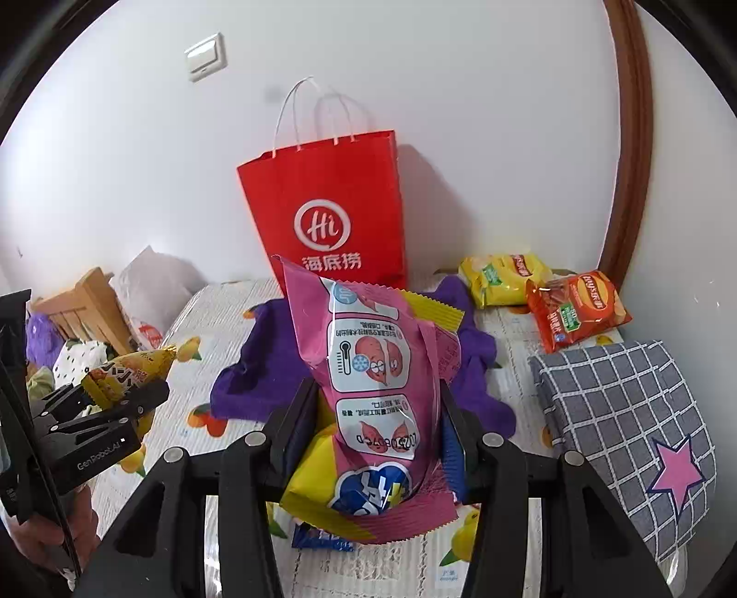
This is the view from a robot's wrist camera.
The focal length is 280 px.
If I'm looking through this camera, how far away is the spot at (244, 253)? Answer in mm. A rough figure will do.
582
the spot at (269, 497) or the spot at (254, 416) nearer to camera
spot at (269, 497)
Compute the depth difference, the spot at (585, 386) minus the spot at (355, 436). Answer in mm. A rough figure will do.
199
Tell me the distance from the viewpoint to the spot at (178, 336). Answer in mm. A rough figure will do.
490
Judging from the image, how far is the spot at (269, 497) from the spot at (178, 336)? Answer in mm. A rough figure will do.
569
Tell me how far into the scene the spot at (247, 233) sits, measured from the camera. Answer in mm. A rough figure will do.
549
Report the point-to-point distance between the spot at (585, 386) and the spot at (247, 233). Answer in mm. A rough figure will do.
660
